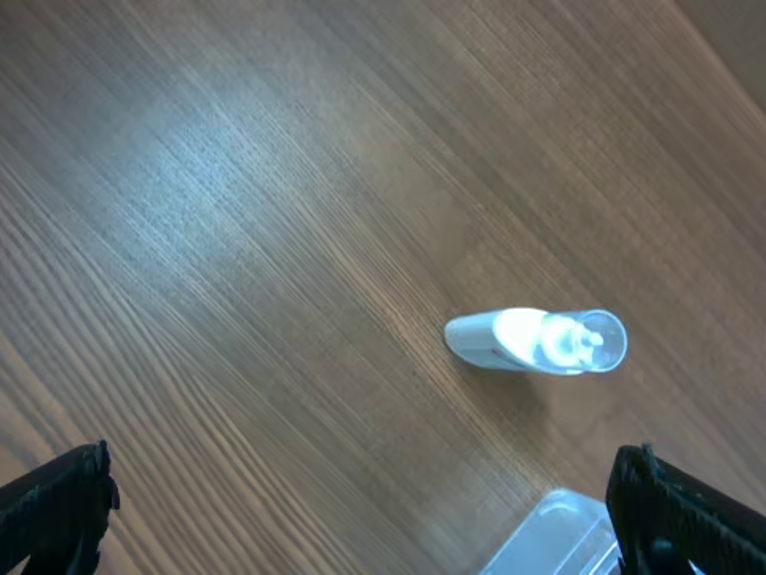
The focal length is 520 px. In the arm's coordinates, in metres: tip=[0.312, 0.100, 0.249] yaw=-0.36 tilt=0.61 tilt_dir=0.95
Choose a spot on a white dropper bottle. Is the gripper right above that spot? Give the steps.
White dropper bottle: pixel (516, 337)
Going straight down, the gripper lands at: (292, 387)
Gap right in the image: about 0.115 m
Gap up in the image: about 0.032 m
Image right, in the arm's axes = (cos(yaw), sin(yaw)) = (cos(-0.36), sin(-0.36)) = (0.936, -0.352)
Image up, in the arm's axes = (-sin(yaw), cos(yaw)) = (0.352, 0.936)
Move = gap right * image right + gap up * image up = 0.115 * (0.936, -0.352) + 0.032 * (0.352, 0.936) = (0.119, -0.011) m
Target = tip + move = (0.312, 0.100) + (0.119, -0.011) = (0.431, 0.089) m
Distance to move = sqrt(0.119^2 + (-0.011)^2) = 0.120 m
Lined up (within 0.02 m)? 0.120 >= 0.02, so no
